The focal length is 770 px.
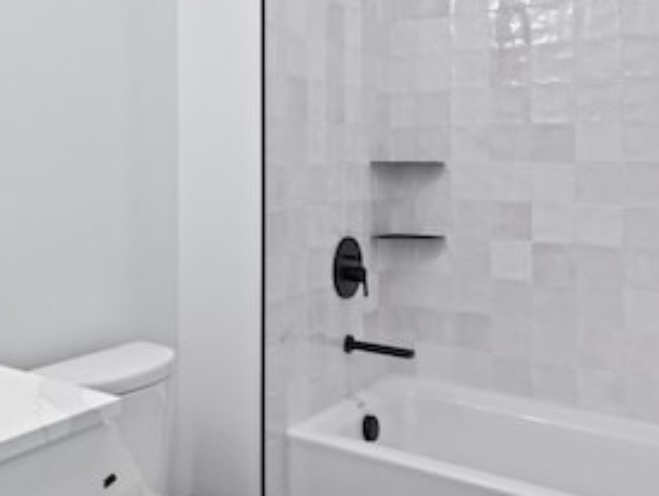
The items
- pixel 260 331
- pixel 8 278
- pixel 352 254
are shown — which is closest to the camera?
pixel 8 278

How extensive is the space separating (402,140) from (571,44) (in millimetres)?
596

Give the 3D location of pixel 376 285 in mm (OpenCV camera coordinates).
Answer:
(140, 119, 2751)

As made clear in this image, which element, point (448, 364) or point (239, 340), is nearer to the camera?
point (239, 340)

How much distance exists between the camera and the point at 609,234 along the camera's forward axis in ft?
8.17

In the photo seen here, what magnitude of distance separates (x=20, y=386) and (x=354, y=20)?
168 cm

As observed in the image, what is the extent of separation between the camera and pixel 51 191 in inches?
67.7

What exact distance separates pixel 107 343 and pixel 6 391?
2.41ft

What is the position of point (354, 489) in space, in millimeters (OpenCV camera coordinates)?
(45, 622, 2155)

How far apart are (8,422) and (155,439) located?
2.50 ft

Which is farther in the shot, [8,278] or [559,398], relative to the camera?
[559,398]

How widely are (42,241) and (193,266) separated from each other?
0.53 meters

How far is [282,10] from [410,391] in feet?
4.35

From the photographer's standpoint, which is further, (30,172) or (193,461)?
(193,461)

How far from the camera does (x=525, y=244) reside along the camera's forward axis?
2.60 m

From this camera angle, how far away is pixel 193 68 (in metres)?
2.09

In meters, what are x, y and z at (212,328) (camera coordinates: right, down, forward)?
(-0.33, 0.22, 2.14)

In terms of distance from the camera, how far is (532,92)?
2.54m

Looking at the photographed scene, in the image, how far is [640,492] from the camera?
2435 millimetres

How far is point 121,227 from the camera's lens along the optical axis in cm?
195

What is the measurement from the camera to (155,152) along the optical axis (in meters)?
2.05

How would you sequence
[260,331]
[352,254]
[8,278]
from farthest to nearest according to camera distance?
[352,254]
[260,331]
[8,278]

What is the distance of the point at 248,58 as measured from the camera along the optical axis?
2.01 meters
